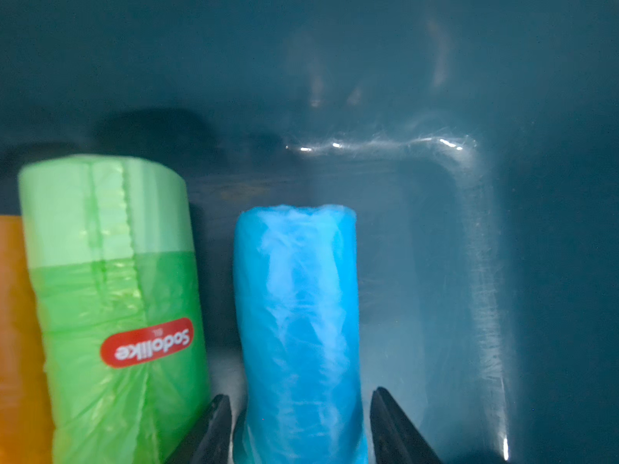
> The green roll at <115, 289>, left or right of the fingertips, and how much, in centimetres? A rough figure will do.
left: 5 centimetres
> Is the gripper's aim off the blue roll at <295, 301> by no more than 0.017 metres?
nope
